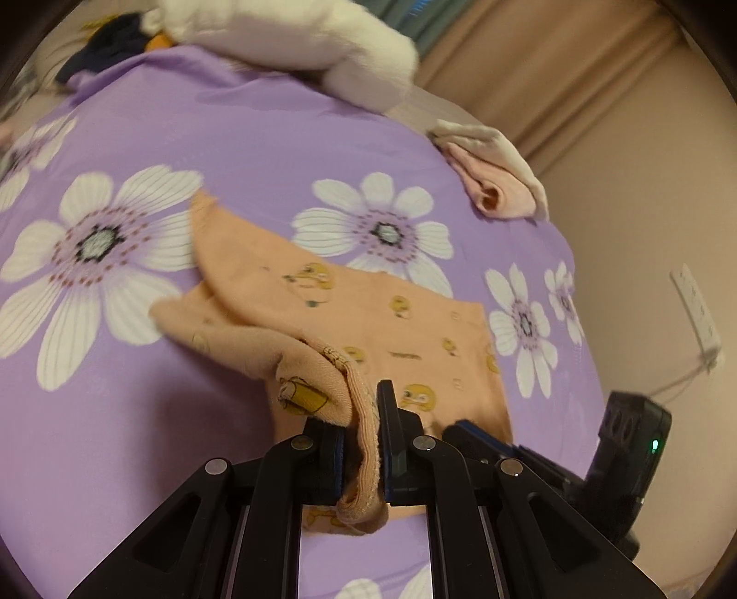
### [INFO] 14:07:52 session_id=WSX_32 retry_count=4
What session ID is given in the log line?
WSX_32

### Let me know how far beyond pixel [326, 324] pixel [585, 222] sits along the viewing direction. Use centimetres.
Pixel [585, 222] sits 75.7 centimetres further back.

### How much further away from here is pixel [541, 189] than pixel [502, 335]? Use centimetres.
Pixel [541, 189] is 12.8 centimetres farther back.

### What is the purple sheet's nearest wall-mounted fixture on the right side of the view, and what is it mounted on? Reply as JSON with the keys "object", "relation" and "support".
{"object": "white power strip", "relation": "on", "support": "wall"}

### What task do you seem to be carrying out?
You seem to be handling or folding a piece of clothing.

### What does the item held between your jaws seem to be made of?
Soft fabric

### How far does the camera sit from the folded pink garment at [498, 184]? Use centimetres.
Looks like 45.5 centimetres.

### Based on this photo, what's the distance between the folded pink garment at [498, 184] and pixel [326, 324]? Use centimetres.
Straight line: 43.9 centimetres.

